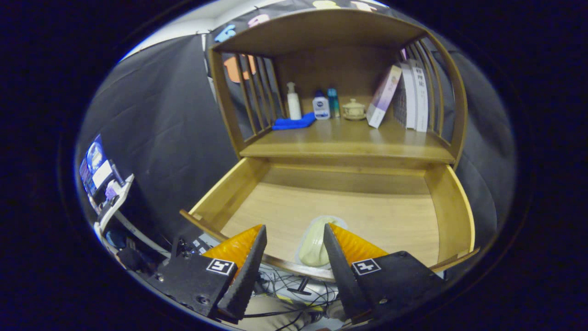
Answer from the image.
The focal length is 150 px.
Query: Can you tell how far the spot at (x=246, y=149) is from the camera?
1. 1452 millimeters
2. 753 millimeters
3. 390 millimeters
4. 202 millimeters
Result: 3
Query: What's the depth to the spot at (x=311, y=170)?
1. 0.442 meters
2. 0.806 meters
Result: 1
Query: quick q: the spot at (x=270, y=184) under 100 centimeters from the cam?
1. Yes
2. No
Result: 1
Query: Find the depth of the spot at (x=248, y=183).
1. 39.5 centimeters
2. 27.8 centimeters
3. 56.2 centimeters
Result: 1
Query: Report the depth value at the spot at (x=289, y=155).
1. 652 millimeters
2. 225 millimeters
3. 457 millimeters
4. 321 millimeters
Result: 4
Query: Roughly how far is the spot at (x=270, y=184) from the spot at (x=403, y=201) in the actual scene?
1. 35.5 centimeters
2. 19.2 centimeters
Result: 1
